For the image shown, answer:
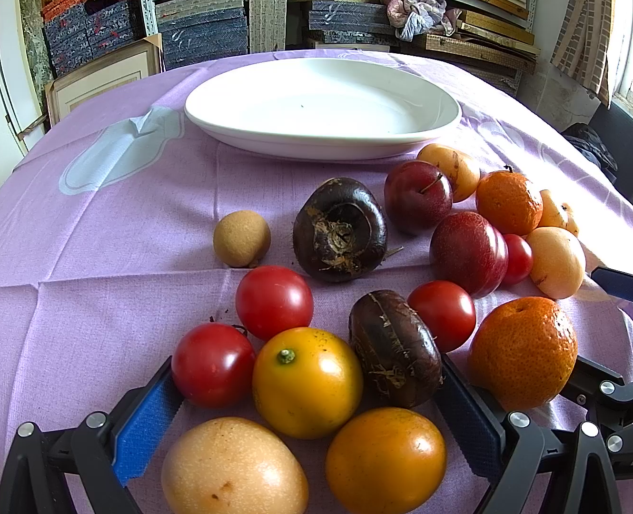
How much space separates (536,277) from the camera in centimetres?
13.5

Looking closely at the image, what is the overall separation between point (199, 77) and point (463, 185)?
1.499 ft

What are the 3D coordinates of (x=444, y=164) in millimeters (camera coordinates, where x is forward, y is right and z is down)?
(156, 75, -55)

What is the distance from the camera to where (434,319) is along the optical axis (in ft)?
0.340

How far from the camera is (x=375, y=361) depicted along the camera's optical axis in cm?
8.4

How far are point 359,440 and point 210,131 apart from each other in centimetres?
19.9

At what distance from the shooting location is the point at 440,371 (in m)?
0.081

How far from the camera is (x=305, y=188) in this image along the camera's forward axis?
0.189 metres

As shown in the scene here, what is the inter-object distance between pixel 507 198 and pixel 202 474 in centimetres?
19.1

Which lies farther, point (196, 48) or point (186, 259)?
point (196, 48)

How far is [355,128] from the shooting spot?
0.235 metres

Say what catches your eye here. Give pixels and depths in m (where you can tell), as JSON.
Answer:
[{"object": "red tomato", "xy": [212, 364], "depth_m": 0.087}, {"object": "dark water chestnut", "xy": [396, 349]}]

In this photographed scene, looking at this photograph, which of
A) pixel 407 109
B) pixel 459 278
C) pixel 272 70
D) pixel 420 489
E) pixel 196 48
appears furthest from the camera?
pixel 196 48

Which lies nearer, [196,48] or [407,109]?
[407,109]

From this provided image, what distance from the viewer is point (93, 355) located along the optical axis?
110 millimetres

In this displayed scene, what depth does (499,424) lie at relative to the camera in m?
0.059

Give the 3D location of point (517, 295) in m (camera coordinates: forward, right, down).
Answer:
(0.135, 0.113, 0.020)

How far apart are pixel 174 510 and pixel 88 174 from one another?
0.298 m
